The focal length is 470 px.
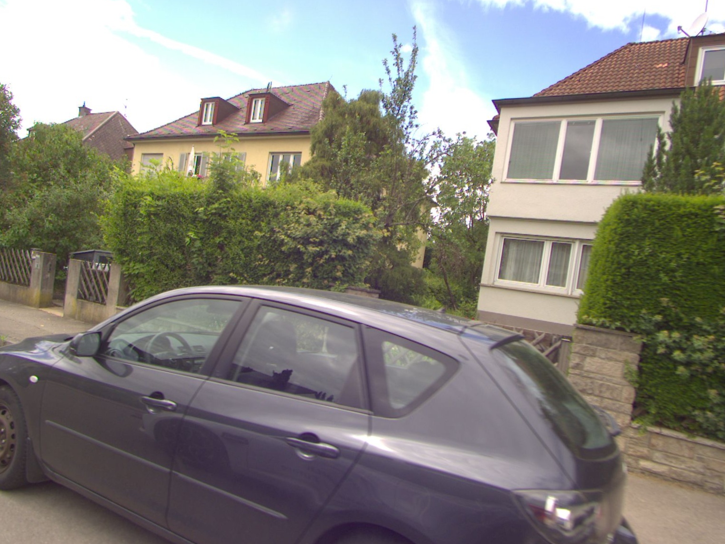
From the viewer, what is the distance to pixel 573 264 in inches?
491

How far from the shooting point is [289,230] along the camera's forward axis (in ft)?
21.4

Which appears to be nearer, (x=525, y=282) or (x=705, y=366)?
(x=705, y=366)

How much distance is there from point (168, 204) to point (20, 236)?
5425mm

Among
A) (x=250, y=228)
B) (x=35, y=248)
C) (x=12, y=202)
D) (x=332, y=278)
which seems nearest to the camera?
(x=332, y=278)

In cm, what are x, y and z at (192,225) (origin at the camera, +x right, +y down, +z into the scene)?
(-273, -72, 736)

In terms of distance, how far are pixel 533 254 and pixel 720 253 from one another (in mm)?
8999

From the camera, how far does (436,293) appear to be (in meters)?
23.3

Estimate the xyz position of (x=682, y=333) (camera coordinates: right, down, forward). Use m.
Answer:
(2.95, 0.56, 4.50)

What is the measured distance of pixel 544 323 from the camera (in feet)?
41.2

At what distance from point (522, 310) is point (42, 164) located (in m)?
13.1

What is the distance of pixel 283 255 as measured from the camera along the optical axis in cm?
667

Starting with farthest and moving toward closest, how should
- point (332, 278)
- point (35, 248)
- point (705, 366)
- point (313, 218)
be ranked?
point (35, 248)
point (332, 278)
point (313, 218)
point (705, 366)

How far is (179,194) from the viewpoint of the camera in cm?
764

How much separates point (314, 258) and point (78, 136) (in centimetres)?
1020

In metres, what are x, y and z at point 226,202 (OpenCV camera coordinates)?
(-2.11, -1.02, 7.14)

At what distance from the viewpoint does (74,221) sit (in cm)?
1158

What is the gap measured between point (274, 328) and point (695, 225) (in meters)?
4.05

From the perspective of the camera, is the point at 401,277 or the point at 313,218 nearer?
the point at 313,218

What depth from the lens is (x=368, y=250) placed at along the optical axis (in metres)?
6.74

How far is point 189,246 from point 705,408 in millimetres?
6896

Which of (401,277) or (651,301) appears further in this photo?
(401,277)

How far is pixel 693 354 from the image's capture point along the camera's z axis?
4.40 m
